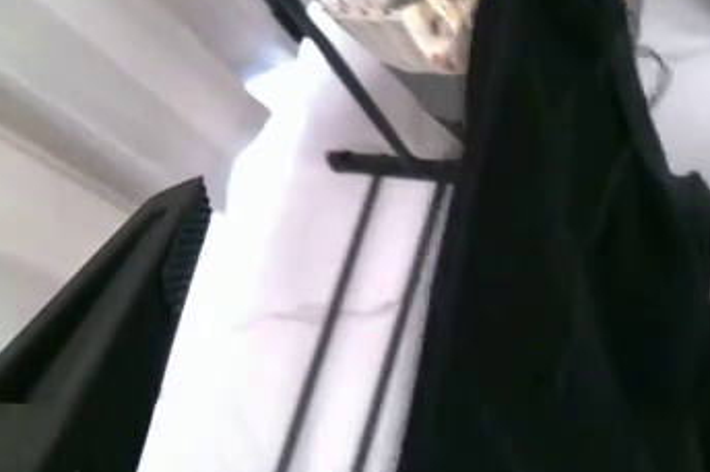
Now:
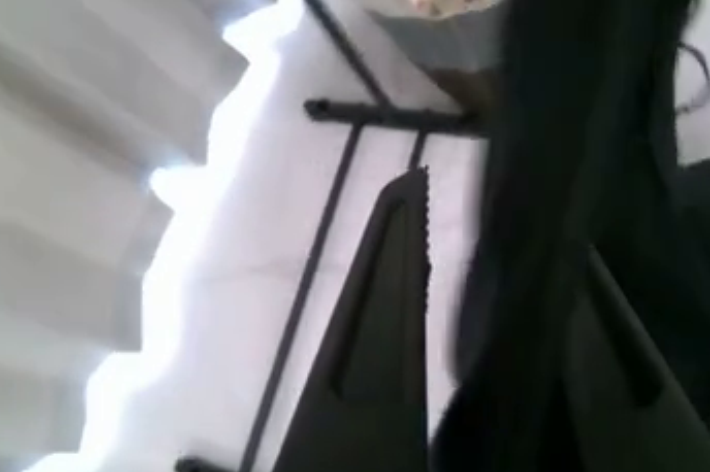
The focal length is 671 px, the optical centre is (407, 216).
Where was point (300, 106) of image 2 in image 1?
[323, 158]
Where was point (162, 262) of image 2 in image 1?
[187, 309]
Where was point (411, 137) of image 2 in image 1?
[430, 187]
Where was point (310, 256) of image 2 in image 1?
[332, 302]
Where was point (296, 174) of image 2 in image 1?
[317, 222]
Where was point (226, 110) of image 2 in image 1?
[246, 159]
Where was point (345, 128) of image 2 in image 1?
[365, 179]
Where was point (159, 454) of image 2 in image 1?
out of view
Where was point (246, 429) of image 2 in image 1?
out of view
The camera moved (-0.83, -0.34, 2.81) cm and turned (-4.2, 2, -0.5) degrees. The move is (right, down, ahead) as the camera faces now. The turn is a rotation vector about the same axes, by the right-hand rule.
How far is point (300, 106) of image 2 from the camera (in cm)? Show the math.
Match in image 1: (323, 158)
Lens distortion: small
Without the rotation = (323, 158) rotated by (4.2, -2, 0.5) degrees = (299, 107)
Shift in x = 299 − 300 = -1 px, too small to triangulate
Depth ≈ 135.6 cm
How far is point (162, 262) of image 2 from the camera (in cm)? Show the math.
Match in image 1: (187, 309)
Lens distortion: small
Without the rotation = (187, 309) rotated by (4.2, -2, 0.5) degrees = (162, 258)
Shift in y = 258 − 262 = -4 px, too small to triangulate
Depth ≈ 129.7 cm
